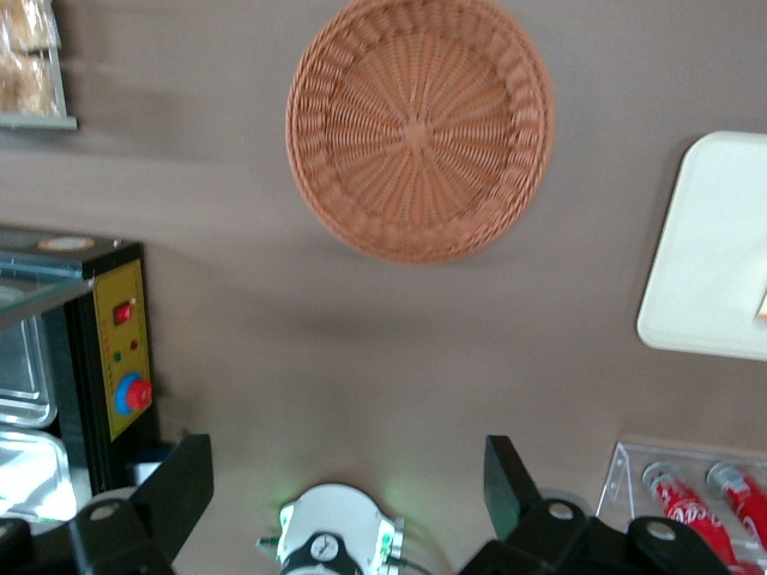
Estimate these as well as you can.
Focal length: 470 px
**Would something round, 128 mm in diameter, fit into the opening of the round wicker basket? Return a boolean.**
True

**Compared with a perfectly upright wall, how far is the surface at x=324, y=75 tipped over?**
About 33 deg

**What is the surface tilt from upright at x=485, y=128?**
About 88 deg

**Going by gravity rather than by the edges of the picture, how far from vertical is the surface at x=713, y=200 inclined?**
About 89 deg

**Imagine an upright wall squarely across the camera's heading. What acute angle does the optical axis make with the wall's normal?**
About 71 deg

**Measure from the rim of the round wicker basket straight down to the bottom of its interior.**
About 48 mm

